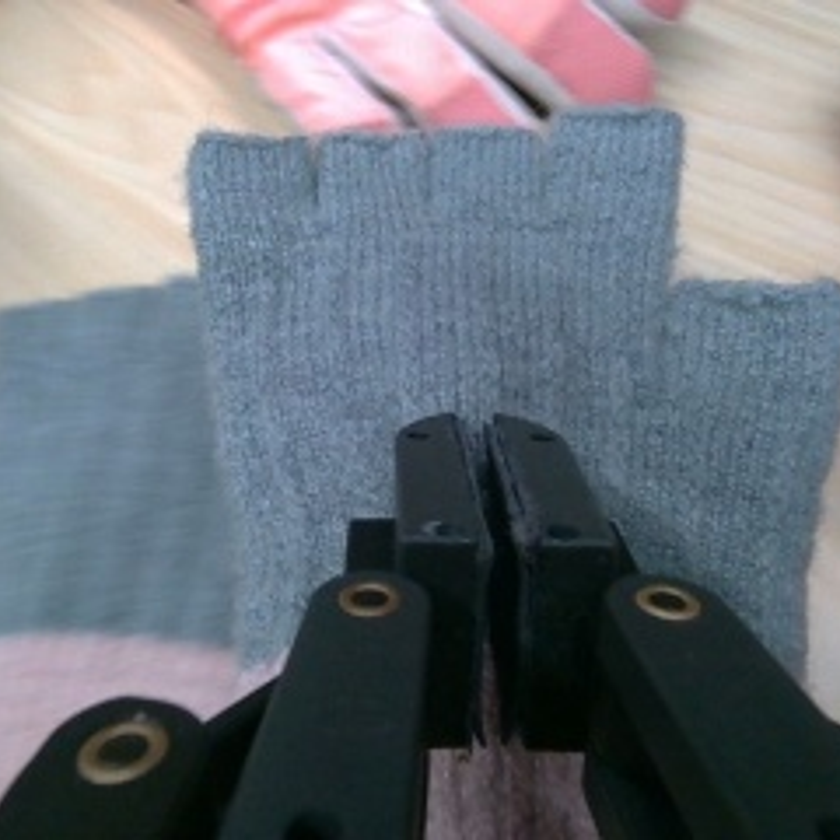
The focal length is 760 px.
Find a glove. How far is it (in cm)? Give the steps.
Position in the image: (376, 64)
Endpoints: (250, 66), (649, 66)
Apparent size = 649 - 250 = 399 px
Physical size ≈ 11.4 cm
Distance from the camera = focal length × physical size / apparent size = 760 × 11.4 / 399 = 21.7 cm
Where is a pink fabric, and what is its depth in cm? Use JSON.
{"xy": [19, 680], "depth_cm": 16.4}
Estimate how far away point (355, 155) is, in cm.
13.4
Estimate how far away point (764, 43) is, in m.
0.230
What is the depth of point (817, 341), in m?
0.113
